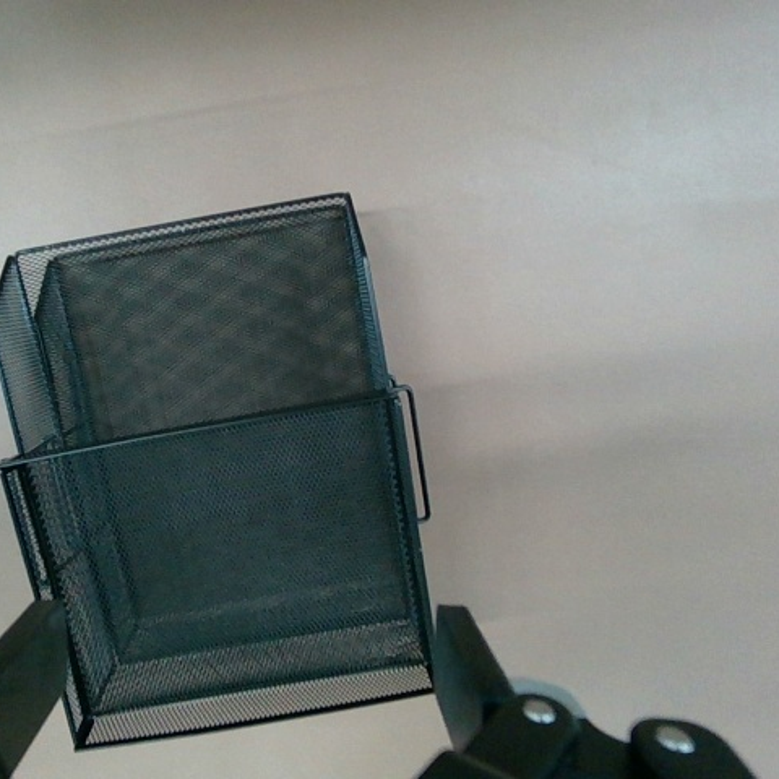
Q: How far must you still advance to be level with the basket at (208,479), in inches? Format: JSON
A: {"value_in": 14.6}
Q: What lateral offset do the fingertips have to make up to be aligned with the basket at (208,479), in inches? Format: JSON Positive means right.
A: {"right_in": -2.4}
